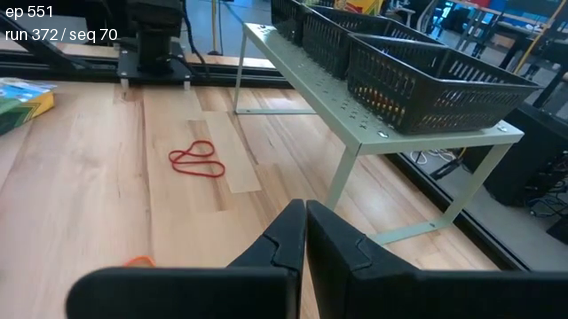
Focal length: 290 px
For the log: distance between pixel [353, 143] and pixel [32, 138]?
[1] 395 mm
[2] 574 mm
1
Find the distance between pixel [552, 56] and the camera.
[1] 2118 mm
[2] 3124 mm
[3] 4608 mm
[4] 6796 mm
1
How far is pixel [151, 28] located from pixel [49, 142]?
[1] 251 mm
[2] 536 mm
1
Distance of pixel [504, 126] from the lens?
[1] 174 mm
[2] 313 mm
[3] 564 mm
2
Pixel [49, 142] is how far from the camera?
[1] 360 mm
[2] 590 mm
1
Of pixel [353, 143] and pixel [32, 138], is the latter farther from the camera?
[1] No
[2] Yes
2
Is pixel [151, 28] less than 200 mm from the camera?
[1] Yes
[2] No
2
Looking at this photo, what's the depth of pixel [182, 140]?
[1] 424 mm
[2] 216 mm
1
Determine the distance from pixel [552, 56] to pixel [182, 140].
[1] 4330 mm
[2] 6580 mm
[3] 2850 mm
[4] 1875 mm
3
